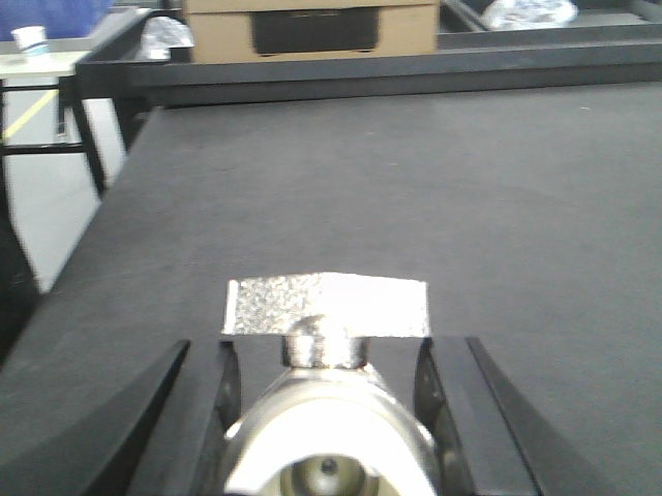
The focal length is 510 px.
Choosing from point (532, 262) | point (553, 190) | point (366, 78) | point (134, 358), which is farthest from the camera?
point (366, 78)

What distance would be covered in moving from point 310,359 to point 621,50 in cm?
109.6

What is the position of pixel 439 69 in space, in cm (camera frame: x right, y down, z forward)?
(22.3, -29.3, 95.0)

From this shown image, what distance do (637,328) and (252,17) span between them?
0.767 m

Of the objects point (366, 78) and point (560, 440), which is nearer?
point (560, 440)

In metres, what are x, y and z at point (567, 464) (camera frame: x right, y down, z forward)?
(0.036, 0.035, 0.075)

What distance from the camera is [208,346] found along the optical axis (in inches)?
4.31

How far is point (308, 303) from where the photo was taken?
0.351ft

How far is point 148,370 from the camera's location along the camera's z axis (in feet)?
0.326

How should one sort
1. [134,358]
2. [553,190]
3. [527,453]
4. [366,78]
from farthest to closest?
[366,78]
[553,190]
[134,358]
[527,453]

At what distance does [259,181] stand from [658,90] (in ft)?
2.563

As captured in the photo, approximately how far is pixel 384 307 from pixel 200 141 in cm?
82.0

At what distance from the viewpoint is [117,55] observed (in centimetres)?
132.2

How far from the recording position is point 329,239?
0.624m

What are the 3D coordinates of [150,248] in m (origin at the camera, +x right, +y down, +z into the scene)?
(-0.210, 0.028, 0.633)

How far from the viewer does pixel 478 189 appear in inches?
28.00

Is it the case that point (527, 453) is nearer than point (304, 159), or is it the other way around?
point (527, 453)

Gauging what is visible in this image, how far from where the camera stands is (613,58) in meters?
0.965

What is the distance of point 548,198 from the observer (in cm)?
68.2

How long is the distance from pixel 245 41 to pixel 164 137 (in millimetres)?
230

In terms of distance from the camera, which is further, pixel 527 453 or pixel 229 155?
pixel 229 155

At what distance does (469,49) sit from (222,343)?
108.7 centimetres

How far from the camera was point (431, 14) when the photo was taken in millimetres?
914
